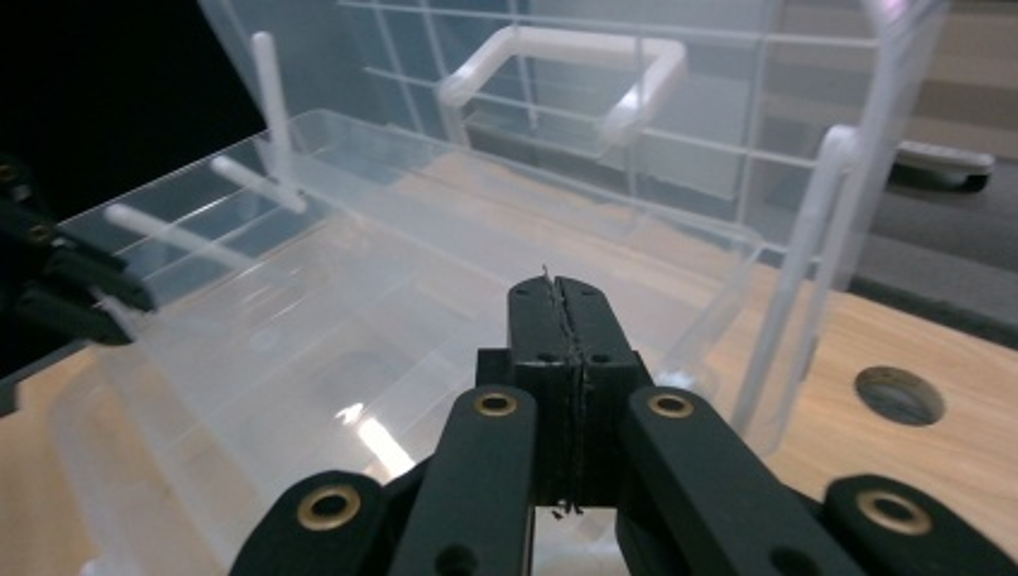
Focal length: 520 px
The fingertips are 22.2 cm off the table.
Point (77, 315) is 18.7 cm above the table.
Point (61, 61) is 21.2 cm above the table.
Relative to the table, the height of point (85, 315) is 18.6 cm.
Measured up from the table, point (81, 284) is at 19.3 cm.
